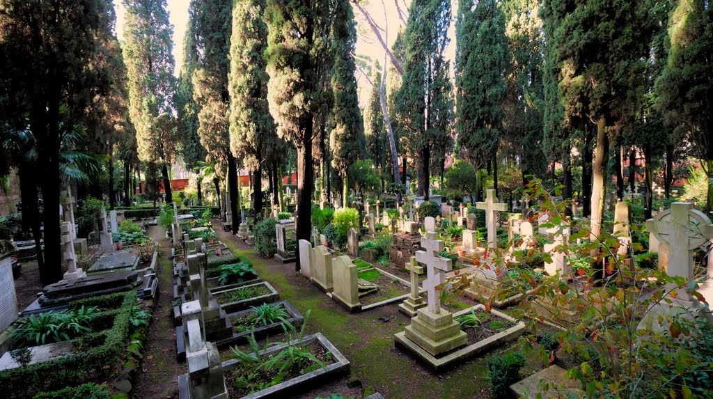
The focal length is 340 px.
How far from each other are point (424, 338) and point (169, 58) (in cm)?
2772

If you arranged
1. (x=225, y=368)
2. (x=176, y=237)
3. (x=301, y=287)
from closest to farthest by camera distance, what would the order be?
1. (x=225, y=368)
2. (x=301, y=287)
3. (x=176, y=237)

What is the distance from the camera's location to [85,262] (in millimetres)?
10047

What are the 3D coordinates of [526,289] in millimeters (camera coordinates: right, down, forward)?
(3032, 1606, 6035)

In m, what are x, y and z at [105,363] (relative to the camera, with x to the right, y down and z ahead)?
(-3.32, 2.17, 4.47)

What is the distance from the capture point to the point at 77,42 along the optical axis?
775 centimetres

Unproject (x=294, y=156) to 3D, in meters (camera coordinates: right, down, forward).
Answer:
(-6.22, -4.36, 34.06)

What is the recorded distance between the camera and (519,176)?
2128cm

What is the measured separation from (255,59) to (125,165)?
17.8 m

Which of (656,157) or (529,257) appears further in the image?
(656,157)

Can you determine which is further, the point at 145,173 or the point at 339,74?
the point at 145,173

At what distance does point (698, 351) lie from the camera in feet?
9.73

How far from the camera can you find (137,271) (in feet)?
28.0

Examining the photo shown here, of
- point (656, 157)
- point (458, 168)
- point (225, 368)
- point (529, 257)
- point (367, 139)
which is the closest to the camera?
point (529, 257)

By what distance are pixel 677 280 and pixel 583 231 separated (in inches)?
25.9

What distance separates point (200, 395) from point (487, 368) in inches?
145

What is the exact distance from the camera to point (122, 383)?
4.45 m

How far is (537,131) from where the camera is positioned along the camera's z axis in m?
18.7

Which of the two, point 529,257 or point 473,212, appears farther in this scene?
point 473,212

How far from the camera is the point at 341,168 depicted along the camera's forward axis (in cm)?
1902

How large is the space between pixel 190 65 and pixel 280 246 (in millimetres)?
10832

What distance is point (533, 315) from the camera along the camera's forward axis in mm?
2809

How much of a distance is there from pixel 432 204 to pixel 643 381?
15.1m
